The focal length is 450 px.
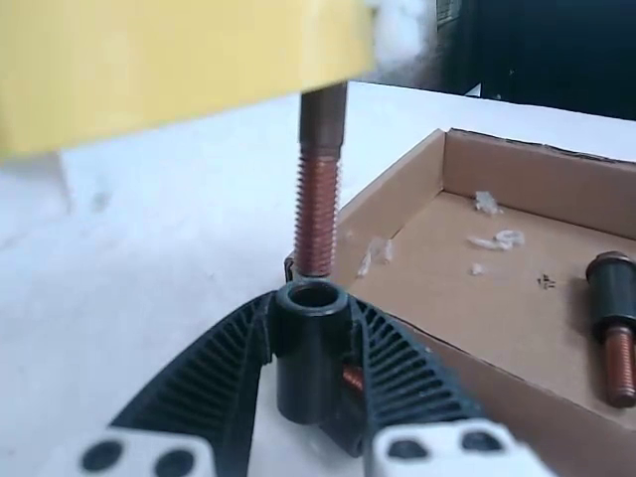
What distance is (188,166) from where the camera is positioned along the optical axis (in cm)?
35.7

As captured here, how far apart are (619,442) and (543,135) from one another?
283 millimetres

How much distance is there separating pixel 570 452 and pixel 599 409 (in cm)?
3.2

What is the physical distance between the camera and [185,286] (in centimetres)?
24.5

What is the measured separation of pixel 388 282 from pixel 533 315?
2.79 inches

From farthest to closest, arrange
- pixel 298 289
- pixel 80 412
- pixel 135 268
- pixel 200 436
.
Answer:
1. pixel 135 268
2. pixel 80 412
3. pixel 298 289
4. pixel 200 436

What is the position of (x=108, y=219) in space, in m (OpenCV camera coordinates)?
(-0.144, -0.013, 0.302)

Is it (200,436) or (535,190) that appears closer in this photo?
(200,436)

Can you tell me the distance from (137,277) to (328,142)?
0.187 m

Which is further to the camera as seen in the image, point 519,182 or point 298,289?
point 519,182

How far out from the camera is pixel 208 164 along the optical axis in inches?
14.11

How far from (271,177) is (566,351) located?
0.223m

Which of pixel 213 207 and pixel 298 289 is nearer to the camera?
pixel 298 289

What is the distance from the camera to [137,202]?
0.317 m

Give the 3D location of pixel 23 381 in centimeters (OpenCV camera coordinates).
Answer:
(-13.5, 6.4, 20.1)

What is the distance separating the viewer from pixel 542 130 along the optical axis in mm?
377

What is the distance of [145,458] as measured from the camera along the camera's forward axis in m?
0.071

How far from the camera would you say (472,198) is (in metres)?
0.298

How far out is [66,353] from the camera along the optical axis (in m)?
0.213

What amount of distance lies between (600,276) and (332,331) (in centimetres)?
15.7

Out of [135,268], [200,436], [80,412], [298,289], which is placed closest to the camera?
[200,436]

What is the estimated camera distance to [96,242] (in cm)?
28.1

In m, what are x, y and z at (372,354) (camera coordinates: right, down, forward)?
(0.011, 0.027, 0.103)
